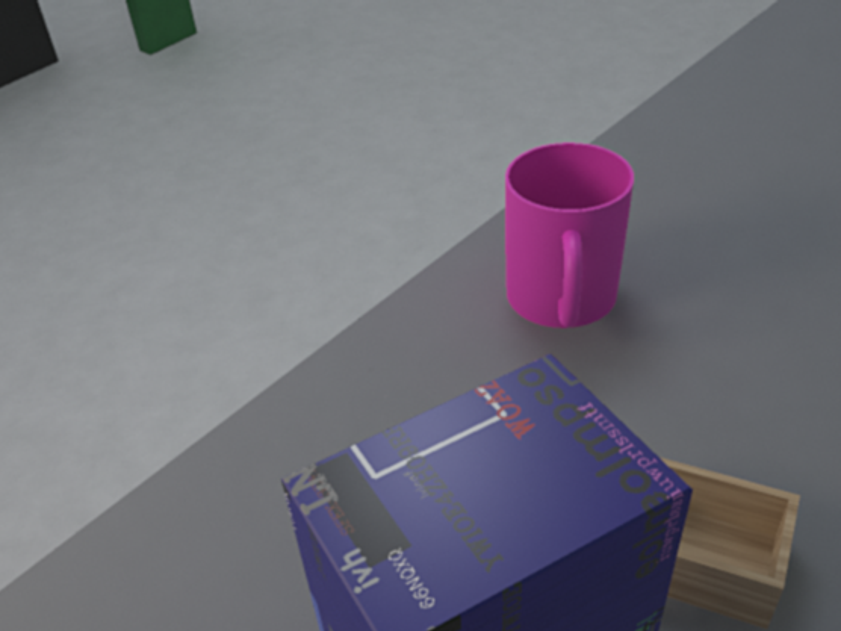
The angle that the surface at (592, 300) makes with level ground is 88 degrees.
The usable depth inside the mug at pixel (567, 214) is 8.4 centimetres.
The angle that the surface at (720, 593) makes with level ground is 90 degrees.
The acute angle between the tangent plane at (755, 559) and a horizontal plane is 0 degrees.
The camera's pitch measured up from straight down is 49 degrees.
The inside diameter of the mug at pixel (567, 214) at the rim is 6.9 centimetres.
